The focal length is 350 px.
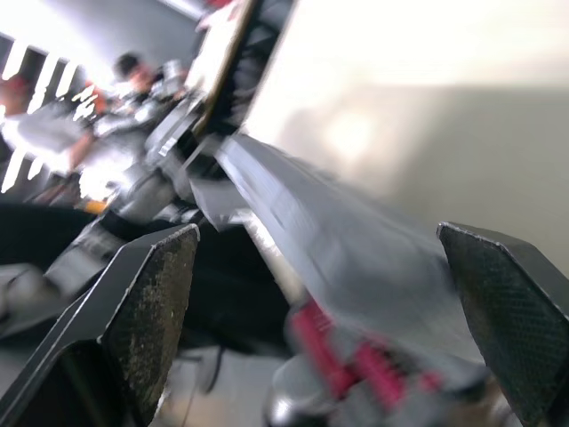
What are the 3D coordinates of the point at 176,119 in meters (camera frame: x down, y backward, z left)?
(-0.097, -0.359, 0.112)

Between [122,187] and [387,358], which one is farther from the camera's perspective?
[122,187]

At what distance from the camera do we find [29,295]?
36.5 cm

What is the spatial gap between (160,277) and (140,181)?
13.29 inches

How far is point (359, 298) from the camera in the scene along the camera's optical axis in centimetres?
8.7

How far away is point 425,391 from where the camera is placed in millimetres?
191

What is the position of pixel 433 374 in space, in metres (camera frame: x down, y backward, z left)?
(0.089, -0.189, -0.081)

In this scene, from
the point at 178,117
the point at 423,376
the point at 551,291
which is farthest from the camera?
the point at 178,117

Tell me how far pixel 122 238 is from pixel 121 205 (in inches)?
1.83

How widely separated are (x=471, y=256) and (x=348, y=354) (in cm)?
19.4

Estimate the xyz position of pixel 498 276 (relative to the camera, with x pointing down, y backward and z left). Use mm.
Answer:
(13, -72, -45)

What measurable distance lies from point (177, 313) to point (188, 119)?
31.5 centimetres

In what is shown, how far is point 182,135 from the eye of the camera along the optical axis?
36.2 centimetres

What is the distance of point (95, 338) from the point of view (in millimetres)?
54

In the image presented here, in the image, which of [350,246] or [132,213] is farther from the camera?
[132,213]

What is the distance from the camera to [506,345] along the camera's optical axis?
0.231 ft

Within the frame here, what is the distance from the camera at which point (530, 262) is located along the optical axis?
0.218 feet

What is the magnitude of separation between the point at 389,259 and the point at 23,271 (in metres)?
0.45

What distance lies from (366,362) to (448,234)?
170 mm

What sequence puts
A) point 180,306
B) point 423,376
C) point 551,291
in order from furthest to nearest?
point 423,376 → point 180,306 → point 551,291

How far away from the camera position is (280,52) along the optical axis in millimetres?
635

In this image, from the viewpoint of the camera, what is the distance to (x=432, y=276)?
0.09 metres

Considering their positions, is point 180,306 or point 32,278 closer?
point 180,306
